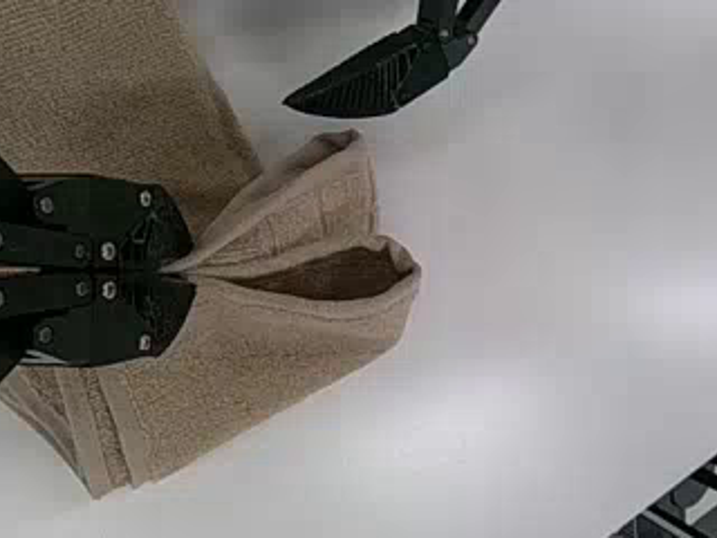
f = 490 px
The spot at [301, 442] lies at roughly 0.321 meters from the camera.
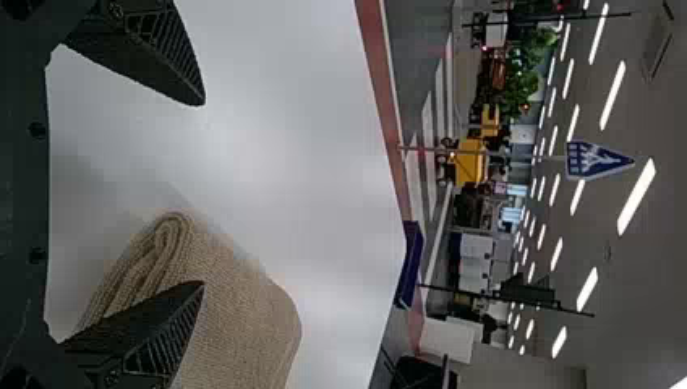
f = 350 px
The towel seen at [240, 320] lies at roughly 0.267 meters from the camera.
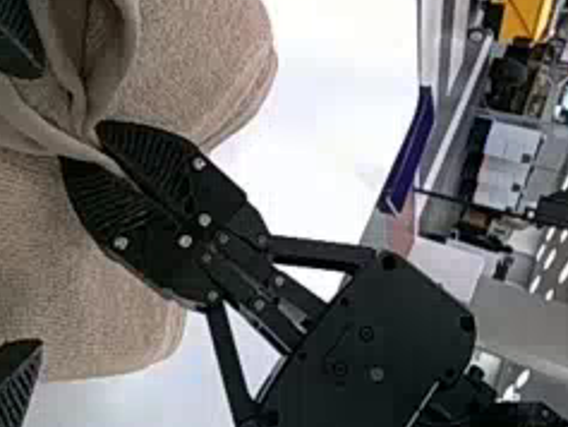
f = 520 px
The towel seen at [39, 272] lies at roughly 0.228 meters from the camera.
